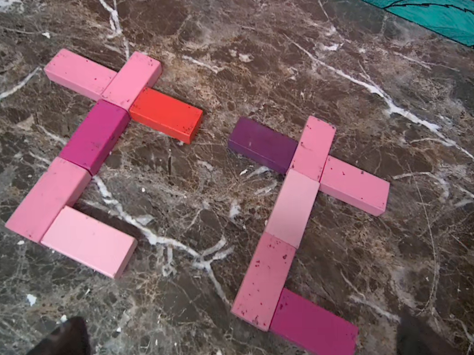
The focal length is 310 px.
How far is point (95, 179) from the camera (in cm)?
26.2
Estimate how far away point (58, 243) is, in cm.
22.4
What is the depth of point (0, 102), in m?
0.281
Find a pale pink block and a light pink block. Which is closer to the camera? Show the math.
Pale pink block: at (91, 242), depth ~ 22.7 cm
Light pink block: at (290, 214), depth ~ 25.6 cm
Comparison: 22.7 < 25.6
Closer to the camera: pale pink block
